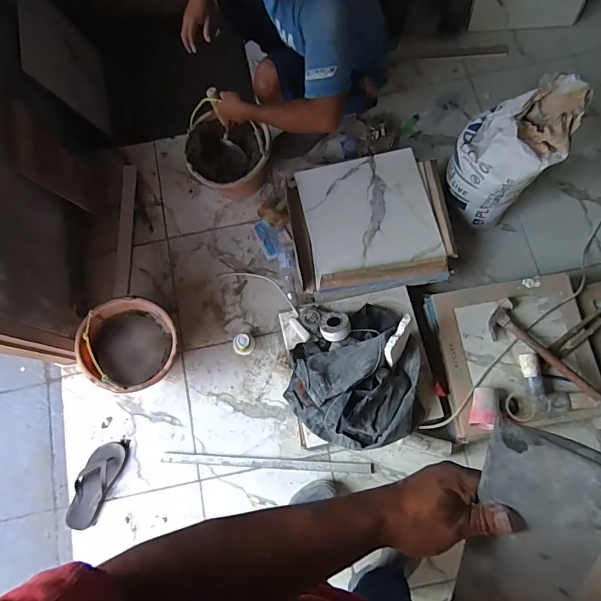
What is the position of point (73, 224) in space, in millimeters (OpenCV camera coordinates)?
(-754, -251, 1446)

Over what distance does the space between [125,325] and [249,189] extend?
0.626 metres

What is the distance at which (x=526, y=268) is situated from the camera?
1.473 metres

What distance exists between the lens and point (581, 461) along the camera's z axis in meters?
0.303

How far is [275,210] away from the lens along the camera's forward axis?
149.6 centimetres

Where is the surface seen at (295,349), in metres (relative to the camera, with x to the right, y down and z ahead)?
(-0.015, 0.144, 1.289)

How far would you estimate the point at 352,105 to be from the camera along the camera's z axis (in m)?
1.260

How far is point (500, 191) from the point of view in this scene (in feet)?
4.017

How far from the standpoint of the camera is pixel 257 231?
152.8cm

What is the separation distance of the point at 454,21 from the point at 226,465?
5.936 feet

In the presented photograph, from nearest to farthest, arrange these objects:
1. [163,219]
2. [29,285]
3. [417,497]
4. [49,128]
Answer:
[417,497], [29,285], [49,128], [163,219]

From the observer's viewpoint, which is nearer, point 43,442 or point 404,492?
point 404,492

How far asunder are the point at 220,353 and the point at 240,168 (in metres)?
0.611

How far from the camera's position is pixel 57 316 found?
131.0 centimetres

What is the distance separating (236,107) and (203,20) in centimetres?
30.5

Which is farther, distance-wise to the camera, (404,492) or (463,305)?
(463,305)

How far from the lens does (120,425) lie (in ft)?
4.623

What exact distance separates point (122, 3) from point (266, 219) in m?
0.933

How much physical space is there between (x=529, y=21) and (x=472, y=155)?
880 mm

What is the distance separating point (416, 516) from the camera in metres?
0.376

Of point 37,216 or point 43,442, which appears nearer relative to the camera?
point 37,216

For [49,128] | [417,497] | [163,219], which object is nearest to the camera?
[417,497]

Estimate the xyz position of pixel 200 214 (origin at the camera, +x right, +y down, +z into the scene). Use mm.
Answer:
(-358, -308, 1555)
